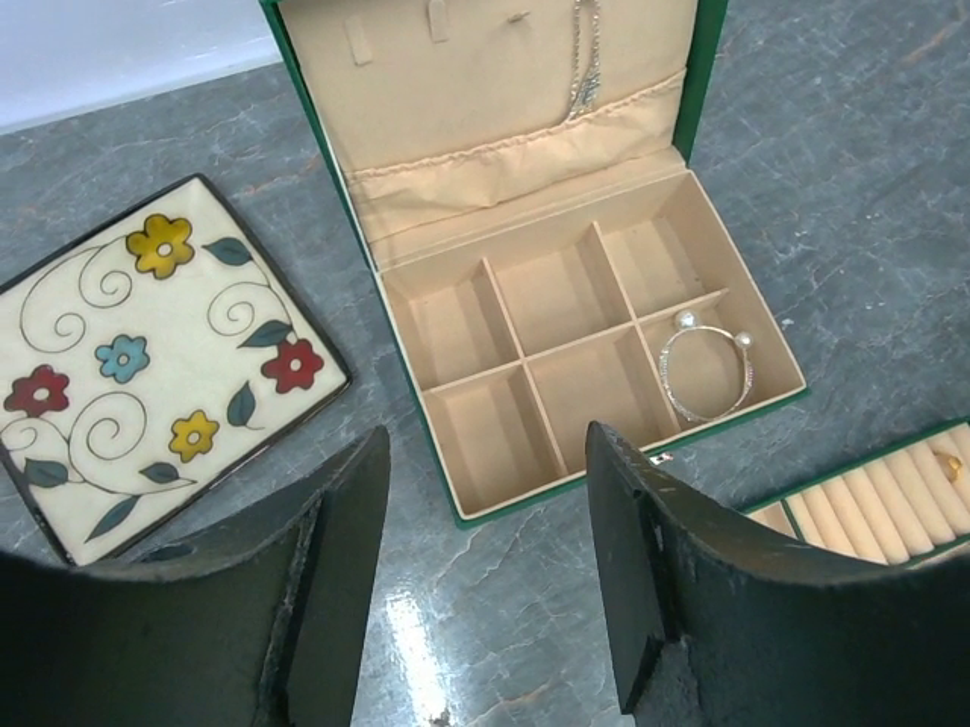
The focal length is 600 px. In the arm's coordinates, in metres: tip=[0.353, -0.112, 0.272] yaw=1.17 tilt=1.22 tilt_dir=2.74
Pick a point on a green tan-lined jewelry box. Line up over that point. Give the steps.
Green tan-lined jewelry box: at (537, 243)
Where the gripper would land: (492, 516)
Error right in the picture ~ 0.032 m
Error up in the picture ~ 0.189 m
Picture right, in the arm's axes = (cos(yaw), sin(yaw)) = (cos(1.17), sin(1.17)) = (0.390, 0.921)
Picture up, in the arm's axes = (-sin(yaw), cos(yaw)) = (-0.921, 0.390)
Move = error right * picture right + error up * picture up = 0.032 * (0.390, 0.921) + 0.189 * (-0.921, 0.390) = (-0.162, 0.103) m
Goal = tip + move = (0.353, -0.112) + (-0.162, 0.103) = (0.191, -0.009) m
Length of the move = sqrt((-0.162)**2 + 0.103**2) = 0.192 m
Already lined up (within 0.02 m)? 0.192 >= 0.02, so no
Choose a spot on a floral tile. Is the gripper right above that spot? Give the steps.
Floral tile: at (162, 352)
Where the gripper would land: (492, 516)
Error right in the picture ~ -0.231 m
Error up in the picture ~ 0.116 m
Picture right, in the arm's axes = (cos(yaw), sin(yaw)) = (cos(1.17), sin(1.17)) = (0.390, 0.921)
Picture up, in the arm's axes = (-sin(yaw), cos(yaw)) = (-0.921, 0.390)
Move = error right * picture right + error up * picture up = -0.231 * (0.390, 0.921) + 0.116 * (-0.921, 0.390) = (-0.197, -0.168) m
Goal = tip + move = (0.353, -0.112) + (-0.197, -0.168) = (0.156, -0.280) m
Length of the move = sqrt((-0.197)**2 + (-0.168)**2) = 0.259 m
Lined up (within 0.02 m)? 0.259 >= 0.02, so no
